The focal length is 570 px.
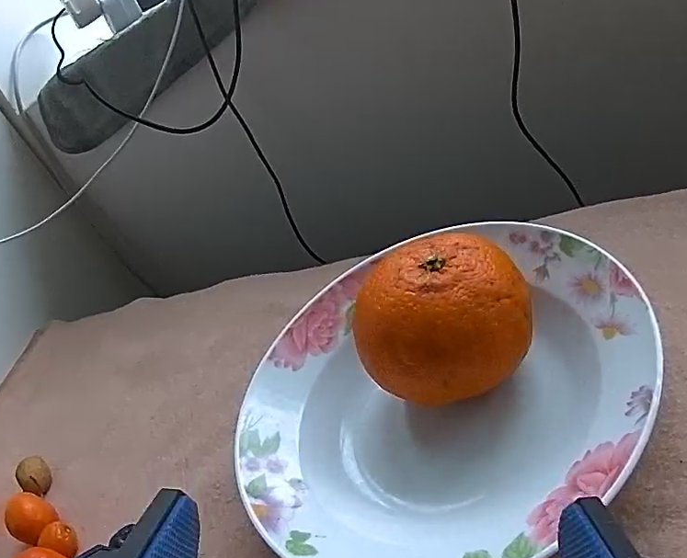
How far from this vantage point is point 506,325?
0.663 ft

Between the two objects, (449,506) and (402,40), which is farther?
(402,40)

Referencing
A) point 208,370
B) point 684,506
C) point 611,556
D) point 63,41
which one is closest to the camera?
point 611,556

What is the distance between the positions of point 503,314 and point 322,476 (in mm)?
99

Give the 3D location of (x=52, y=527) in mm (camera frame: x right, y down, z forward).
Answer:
(-175, 140, 280)

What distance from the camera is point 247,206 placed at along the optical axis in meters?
0.531

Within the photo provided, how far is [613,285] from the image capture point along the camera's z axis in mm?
206

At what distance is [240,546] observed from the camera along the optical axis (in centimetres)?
23.3

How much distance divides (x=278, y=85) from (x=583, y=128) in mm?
238

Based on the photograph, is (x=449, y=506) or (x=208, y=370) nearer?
(x=449, y=506)

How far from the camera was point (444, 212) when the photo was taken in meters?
0.476

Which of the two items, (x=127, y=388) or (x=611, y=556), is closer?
(x=611, y=556)

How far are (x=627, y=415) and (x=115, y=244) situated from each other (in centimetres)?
60.4

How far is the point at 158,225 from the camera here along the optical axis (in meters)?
0.592

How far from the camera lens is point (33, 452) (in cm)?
37.9

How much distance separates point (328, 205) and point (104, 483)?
0.988 feet

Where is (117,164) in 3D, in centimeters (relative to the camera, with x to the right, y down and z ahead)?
(-23.3, -12.4, 54.8)

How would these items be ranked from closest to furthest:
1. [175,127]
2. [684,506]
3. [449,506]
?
1. [684,506]
2. [449,506]
3. [175,127]

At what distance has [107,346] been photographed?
431 mm

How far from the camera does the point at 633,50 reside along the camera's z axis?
340mm

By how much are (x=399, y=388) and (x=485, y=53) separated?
27.2 centimetres

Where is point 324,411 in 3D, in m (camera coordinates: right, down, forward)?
(-0.009, 0.060, 0.254)

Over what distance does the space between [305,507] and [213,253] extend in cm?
42.4
